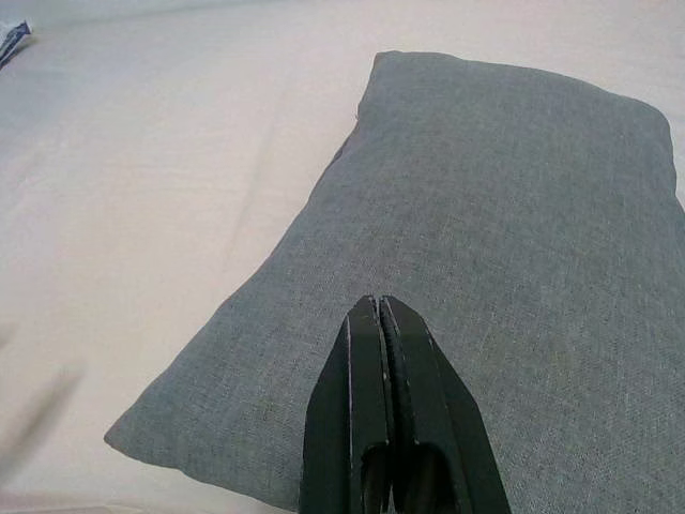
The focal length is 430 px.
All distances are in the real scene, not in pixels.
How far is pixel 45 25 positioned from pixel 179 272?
0.832 meters

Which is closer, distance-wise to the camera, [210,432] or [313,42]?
[210,432]

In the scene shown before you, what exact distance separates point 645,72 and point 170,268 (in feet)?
1.821

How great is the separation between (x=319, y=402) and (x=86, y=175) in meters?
0.479

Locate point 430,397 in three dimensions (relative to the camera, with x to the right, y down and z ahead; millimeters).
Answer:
(15, 24, 72)

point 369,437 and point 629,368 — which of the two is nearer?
point 369,437

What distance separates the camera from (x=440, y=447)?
0.065 meters

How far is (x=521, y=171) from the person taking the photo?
24.6 centimetres

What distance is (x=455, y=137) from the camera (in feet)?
0.893

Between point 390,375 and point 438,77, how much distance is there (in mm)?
297

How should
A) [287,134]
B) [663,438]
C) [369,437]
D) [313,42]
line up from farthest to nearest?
1. [313,42]
2. [287,134]
3. [663,438]
4. [369,437]

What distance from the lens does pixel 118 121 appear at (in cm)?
53.4

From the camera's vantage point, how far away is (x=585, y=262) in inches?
8.10

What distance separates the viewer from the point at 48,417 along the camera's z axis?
0.279m

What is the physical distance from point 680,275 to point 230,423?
0.212 m

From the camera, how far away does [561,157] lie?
0.252 metres

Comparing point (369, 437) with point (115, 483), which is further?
point (115, 483)

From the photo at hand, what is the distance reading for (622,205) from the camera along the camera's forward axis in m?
0.227

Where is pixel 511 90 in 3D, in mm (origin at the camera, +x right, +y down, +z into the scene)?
(120, -113, 304)

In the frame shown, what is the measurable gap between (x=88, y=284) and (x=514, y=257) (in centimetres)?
31.9

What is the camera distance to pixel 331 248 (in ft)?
0.741

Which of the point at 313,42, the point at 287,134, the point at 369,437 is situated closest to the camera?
the point at 369,437

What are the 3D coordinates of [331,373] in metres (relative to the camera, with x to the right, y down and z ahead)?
(-0.002, 0.023, 0.083)
